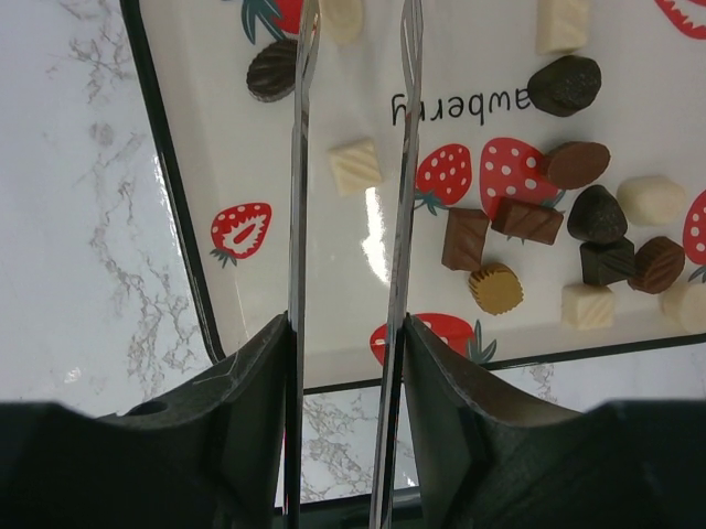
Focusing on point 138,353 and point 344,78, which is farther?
point 138,353

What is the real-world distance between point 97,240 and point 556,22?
0.917 ft

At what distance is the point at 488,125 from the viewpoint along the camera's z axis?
24.1cm

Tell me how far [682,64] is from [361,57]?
17.7 cm

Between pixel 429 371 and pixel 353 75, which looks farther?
pixel 353 75

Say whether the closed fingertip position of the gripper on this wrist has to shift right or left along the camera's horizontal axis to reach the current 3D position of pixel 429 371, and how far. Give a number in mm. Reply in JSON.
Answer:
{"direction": "right", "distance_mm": 20}

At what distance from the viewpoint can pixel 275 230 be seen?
0.25 m

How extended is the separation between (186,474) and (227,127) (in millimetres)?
210

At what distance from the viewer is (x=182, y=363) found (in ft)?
0.92

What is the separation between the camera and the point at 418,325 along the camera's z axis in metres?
0.13

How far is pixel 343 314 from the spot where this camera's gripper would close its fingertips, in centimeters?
12.5

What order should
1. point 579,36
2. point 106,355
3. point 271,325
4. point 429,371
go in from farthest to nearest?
point 106,355 → point 579,36 → point 271,325 → point 429,371

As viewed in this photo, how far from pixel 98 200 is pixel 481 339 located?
9.78 inches

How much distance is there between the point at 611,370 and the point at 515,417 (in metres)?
0.29

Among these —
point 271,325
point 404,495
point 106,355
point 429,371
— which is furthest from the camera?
point 404,495

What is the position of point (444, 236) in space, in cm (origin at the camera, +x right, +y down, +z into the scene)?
(5.6, -1.8, 26.1)

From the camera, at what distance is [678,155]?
25.2 centimetres

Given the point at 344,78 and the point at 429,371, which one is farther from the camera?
the point at 344,78

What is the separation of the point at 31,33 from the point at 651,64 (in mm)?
327

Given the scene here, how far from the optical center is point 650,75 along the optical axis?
23.6 centimetres

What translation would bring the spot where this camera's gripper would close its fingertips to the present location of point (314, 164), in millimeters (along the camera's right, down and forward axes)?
(-18, -77, 93)

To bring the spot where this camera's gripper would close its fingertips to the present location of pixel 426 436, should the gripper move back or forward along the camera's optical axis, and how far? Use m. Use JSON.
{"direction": "back", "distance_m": 0.049}

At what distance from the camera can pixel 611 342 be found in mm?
281

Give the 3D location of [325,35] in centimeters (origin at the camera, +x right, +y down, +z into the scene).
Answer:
(-1.3, -11.9, 22.1)

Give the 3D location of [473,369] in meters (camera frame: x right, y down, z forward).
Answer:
(0.027, 0.023, 0.096)

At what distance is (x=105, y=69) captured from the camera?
0.22 meters

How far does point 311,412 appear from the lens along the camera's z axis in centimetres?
30.0
